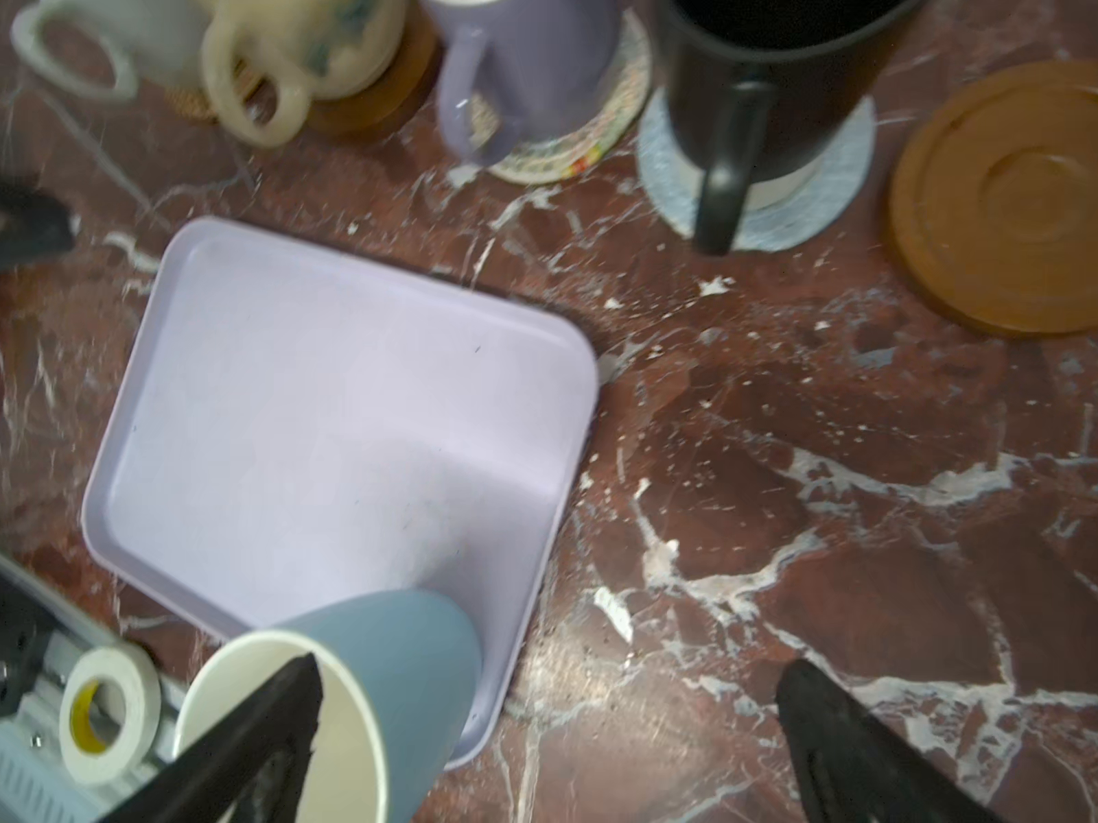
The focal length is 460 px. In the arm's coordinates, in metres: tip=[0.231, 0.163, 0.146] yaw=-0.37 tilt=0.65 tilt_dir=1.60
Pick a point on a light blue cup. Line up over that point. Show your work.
Light blue cup: pixel (396, 647)
Going straight down, the gripper lands at: (626, 564)
Error right in the picture ≈ -0.076 m
Error up in the picture ≈ -0.021 m
Picture right, in the arm's axes = (cos(yaw), sin(yaw)) = (cos(-0.37), sin(-0.37)) = (0.932, -0.362)
Picture up, in the arm's axes = (-sin(yaw), cos(yaw)) = (0.362, 0.932)
Move = error right × picture right + error up × picture up = -0.076 × (0.932, -0.362) + (-0.021) × (0.362, 0.932) = (-0.078, 0.008) m
Target = tip + move = (0.231, 0.163) + (-0.078, 0.008) = (0.153, 0.171) m
Distance to move = √((-0.078)² + 0.008²) = 0.078 m
Lined up to begin with (within 0.02 m)? 0.078 ≥ 0.02, so no
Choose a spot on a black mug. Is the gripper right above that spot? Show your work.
Black mug: pixel (772, 66)
Going straight down, the gripper lands at: (626, 564)
Error right in the picture ≈ 0.055 m
Error up in the picture ≈ 0.146 m
Picture right, in the arm's axes = (cos(yaw), sin(yaw)) = (cos(-0.37), sin(-0.37)) = (0.932, -0.362)
Picture up, in the arm's axes = (-sin(yaw), cos(yaw)) = (0.362, 0.932)
Move = error right × picture right + error up × picture up = 0.055 × (0.932, -0.362) + 0.146 × (0.362, 0.932) = (0.104, 0.116) m
Target = tip + move = (0.231, 0.163) + (0.104, 0.116) = (0.335, 0.279) m
Distance to move = √(0.104² + 0.116²) = 0.156 m
Lined up (within 0.02 m)? 0.156 ≥ 0.02, so no
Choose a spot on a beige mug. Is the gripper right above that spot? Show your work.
Beige mug: pixel (323, 46)
Going straight down, the gripper lands at: (626, 564)
Error right in the picture ≈ -0.141 m
Error up in the picture ≈ 0.240 m
Picture right, in the arm's axes = (cos(yaw), sin(yaw)) = (cos(-0.37), sin(-0.37)) = (0.932, -0.362)
Picture up, in the arm's axes = (-sin(yaw), cos(yaw)) = (0.362, 0.932)
Move = error right × picture right + error up × picture up = -0.141 × (0.932, -0.362) + 0.240 × (0.362, 0.932) = (-0.045, 0.275) m
Target = tip + move = (0.231, 0.163) + (-0.045, 0.275) = (0.186, 0.438) m
Distance to move = √((-0.045)² + 0.275²) = 0.279 m
Lined up (within 0.02 m)? 0.279 ≥ 0.02, so no
